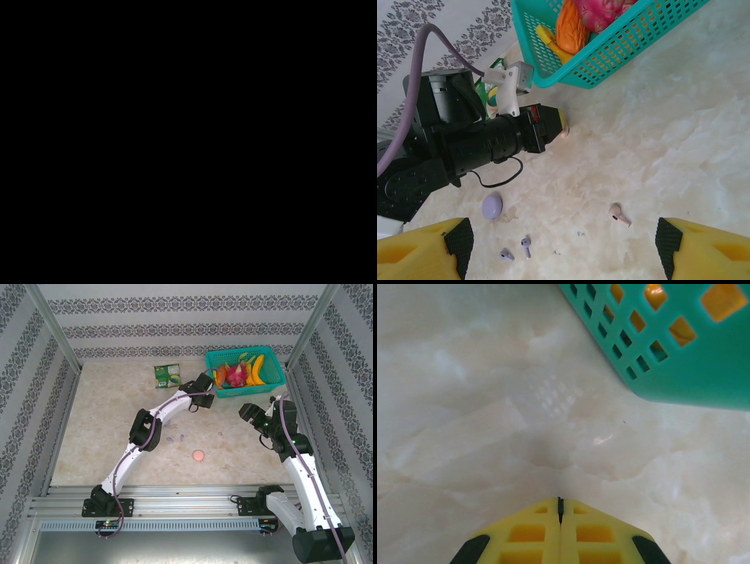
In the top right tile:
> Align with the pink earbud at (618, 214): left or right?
Right.
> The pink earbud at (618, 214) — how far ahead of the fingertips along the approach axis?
0.163 m.
